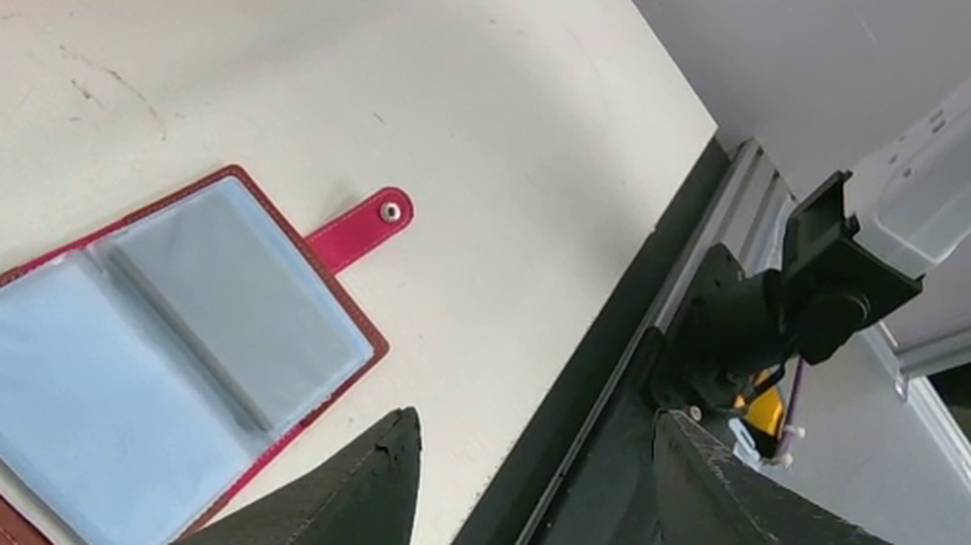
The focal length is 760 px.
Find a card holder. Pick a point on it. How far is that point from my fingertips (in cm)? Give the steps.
Where the fingertips would meet: at (533, 426), depth ≈ 14.9 cm
Card holder: at (140, 366), depth ≈ 25.8 cm
Ahead = object depth - fingertip depth = 25.8 - 14.9 = 10.9 cm
Right of the fingertips ≈ -13.6 cm
Down from the fingertips ≈ -0.8 cm
Straight-line distance = √(ahead² + right² + down²) = √(10.9² + (-13.6)² + (-0.8)²) = 17.4 cm
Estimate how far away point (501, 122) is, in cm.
47.0
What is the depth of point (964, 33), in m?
0.638
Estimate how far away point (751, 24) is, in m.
0.698
